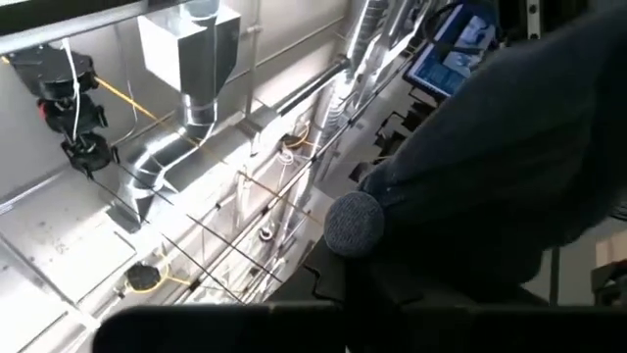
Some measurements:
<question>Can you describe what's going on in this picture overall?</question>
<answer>The camera is tilted and looks up past a large dark shape, with a round grey textured piece near the middle. Shiny metal ducts, pipes and cables run overhead on the left under bright light. Black equipment hangs at the upper left, and a lit screen shows at the upper right.</answer>
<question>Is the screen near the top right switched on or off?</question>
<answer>Switched on</answer>
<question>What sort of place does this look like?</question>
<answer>It looks like an indoor workshop or lab with exposed ductwork and pipes along the ceiling.</answer>
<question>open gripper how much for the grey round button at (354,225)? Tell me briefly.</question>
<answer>Approximately 1.6 centimeters.</answer>
